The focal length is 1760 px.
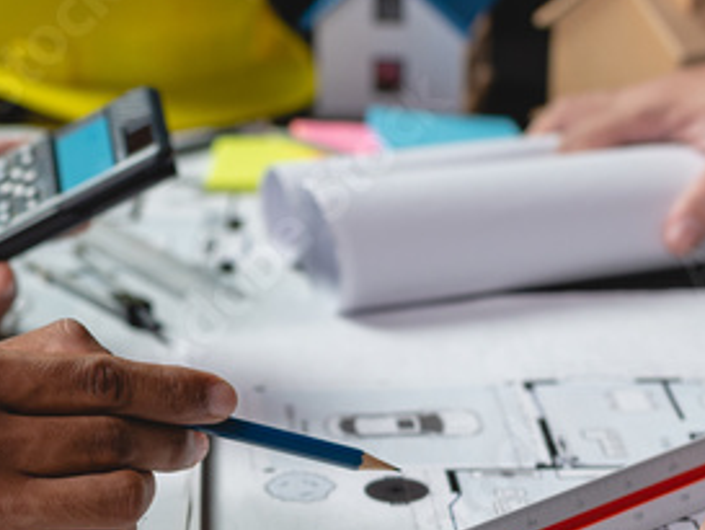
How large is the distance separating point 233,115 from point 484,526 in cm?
71

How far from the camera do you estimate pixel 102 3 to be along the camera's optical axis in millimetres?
1394

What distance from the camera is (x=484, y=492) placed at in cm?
86

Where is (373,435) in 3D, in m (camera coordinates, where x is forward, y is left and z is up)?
(0.92, -0.01, -0.09)

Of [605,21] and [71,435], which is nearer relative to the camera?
[71,435]

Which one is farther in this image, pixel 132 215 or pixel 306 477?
pixel 132 215

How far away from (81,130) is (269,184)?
0.17 metres

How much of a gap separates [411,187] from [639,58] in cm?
32

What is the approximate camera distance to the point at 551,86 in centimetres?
146

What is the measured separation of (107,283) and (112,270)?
20mm

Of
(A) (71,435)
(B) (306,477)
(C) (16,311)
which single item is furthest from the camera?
(C) (16,311)

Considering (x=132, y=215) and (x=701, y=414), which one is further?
(x=132, y=215)

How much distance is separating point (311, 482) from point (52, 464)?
19cm

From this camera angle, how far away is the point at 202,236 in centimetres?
120

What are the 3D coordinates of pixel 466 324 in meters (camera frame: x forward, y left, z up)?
(1.07, -0.07, -0.04)

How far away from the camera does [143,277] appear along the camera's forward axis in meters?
1.13

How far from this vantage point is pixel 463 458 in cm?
89

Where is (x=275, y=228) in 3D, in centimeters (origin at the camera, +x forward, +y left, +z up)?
(116, 5, 2)

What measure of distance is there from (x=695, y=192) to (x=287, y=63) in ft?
1.59

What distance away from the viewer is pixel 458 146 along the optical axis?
1.19m

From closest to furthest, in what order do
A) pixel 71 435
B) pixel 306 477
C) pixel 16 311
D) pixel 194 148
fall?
pixel 71 435 < pixel 306 477 < pixel 16 311 < pixel 194 148

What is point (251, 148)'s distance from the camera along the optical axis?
135 centimetres

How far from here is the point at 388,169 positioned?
112 cm
